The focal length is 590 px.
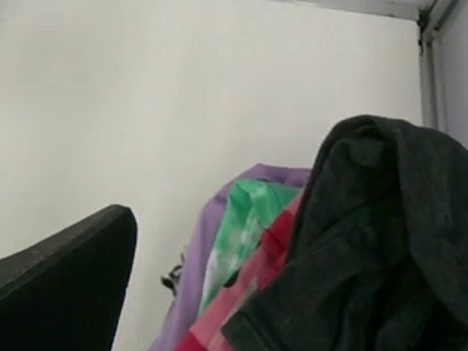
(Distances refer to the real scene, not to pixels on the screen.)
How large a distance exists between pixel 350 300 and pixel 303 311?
2.8 cm

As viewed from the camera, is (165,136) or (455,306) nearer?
(455,306)

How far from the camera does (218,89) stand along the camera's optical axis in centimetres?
63.4

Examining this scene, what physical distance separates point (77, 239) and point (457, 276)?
0.684ft

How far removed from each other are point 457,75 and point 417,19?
95 mm

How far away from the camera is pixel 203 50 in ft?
2.13

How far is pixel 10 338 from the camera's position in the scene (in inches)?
3.79

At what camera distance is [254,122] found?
2.041 feet

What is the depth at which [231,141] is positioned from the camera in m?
0.61

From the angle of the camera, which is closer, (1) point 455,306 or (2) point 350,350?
(1) point 455,306

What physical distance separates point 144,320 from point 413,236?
1.076 feet

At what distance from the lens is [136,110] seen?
0.62 metres

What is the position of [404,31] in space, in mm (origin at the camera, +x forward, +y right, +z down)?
(681, 205, -173)

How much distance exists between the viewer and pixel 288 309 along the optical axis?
288mm

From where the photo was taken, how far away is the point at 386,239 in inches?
12.52

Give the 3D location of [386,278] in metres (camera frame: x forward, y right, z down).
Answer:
(0.313, 0.082, 0.055)

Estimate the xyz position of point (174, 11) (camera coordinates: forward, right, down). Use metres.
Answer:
(0.665, -0.065, -0.185)

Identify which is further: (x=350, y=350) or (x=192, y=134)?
(x=192, y=134)

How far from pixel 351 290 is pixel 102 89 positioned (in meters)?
0.40

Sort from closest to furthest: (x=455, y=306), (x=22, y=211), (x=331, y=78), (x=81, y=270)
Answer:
(x=81, y=270)
(x=455, y=306)
(x=22, y=211)
(x=331, y=78)

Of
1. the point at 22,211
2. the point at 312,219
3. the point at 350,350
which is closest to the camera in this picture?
the point at 350,350

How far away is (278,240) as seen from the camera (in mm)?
368

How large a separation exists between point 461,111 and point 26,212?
1.521ft
